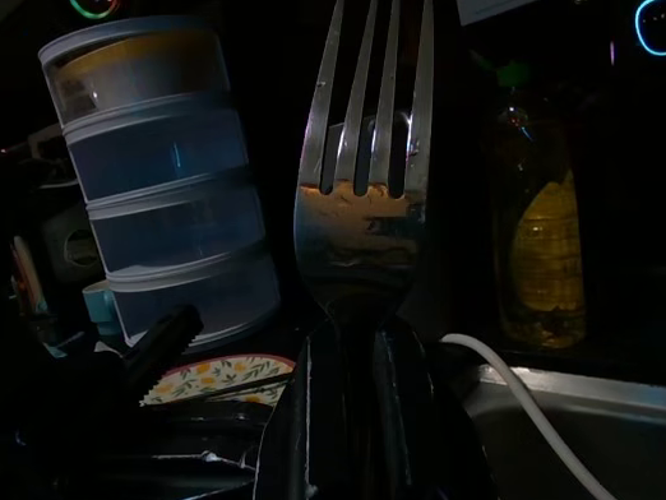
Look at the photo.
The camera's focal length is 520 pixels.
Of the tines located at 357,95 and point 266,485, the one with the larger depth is the tines located at 357,95.
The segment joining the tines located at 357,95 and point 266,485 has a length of 0.078 metres.
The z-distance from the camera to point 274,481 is 0.067 metres.
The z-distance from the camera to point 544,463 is 0.459 metres.
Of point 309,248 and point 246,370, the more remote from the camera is point 246,370.
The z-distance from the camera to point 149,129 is 0.628 metres.
